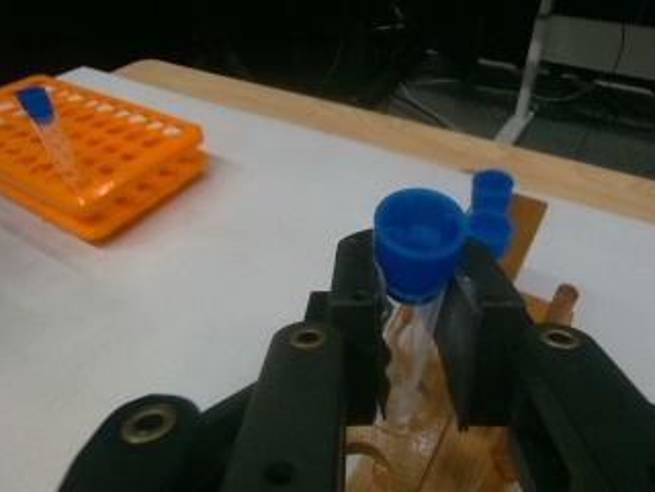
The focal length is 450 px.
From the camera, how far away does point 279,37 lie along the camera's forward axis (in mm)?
1537

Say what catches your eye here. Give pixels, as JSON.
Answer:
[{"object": "clear test tube", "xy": [410, 347]}]

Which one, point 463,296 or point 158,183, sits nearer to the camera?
point 463,296

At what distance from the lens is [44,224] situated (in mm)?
379

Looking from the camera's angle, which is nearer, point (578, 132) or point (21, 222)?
point (21, 222)

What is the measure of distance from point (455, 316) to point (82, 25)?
147.2 centimetres

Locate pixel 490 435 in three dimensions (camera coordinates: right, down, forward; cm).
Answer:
(7.8, 9.0, 20.5)

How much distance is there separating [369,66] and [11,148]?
1509mm

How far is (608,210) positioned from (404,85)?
1724 mm

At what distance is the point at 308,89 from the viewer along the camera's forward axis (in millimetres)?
1643

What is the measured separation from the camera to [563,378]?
5.8 cm

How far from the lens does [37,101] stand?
28.2 centimetres

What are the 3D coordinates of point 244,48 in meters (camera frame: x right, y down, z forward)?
(-0.290, -0.700, 1.597)

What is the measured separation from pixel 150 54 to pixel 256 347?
57.47 inches

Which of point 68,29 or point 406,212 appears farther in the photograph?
point 68,29

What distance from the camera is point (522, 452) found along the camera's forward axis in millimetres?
68

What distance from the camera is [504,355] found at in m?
0.075

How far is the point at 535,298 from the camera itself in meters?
0.261
